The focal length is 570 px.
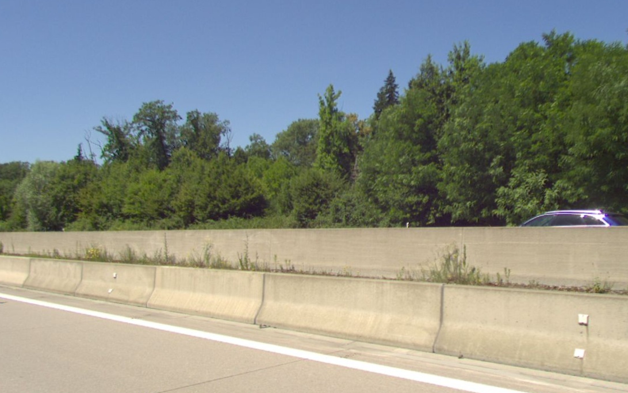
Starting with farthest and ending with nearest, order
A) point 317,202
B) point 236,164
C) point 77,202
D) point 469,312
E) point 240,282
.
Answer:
point 77,202, point 236,164, point 317,202, point 240,282, point 469,312

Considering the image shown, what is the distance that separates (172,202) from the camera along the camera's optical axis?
2180 inches

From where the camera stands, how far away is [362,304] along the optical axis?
8063 mm

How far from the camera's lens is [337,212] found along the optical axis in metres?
41.2

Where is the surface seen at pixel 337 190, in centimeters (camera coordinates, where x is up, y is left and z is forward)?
(39, -180, 4352)

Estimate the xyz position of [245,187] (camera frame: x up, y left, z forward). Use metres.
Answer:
(0.75, 6.24, 53.07)

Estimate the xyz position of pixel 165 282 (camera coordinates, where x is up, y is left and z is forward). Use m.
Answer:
(-1.70, 2.99, 11.75)

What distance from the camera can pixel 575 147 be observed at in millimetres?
27181

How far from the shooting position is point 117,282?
519 inches

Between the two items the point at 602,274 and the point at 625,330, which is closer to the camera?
the point at 625,330

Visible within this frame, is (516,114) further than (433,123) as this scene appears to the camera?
No

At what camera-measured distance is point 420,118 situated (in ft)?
117

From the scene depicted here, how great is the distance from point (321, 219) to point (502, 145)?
15224 mm

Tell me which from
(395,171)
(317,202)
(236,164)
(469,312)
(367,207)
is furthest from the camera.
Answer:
(236,164)

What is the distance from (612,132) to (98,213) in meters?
57.6

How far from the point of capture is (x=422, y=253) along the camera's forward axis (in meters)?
10.1

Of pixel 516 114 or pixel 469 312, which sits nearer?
pixel 469 312

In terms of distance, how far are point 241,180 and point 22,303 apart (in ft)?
133

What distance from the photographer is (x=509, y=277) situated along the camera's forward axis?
8908 mm

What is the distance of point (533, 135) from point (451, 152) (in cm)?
567

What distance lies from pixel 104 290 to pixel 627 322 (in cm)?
1128

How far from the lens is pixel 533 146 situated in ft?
106

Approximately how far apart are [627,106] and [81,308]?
24.2 metres
